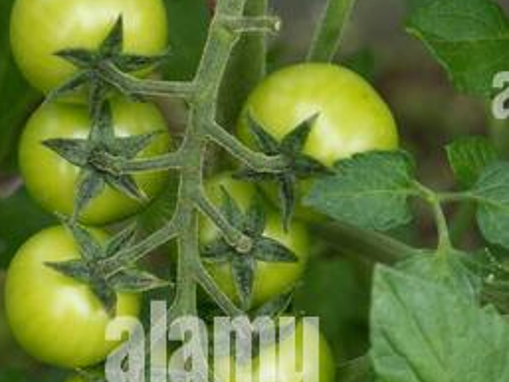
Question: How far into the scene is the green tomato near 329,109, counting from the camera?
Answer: 50.4 cm

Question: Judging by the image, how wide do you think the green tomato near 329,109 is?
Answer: 3.4 cm

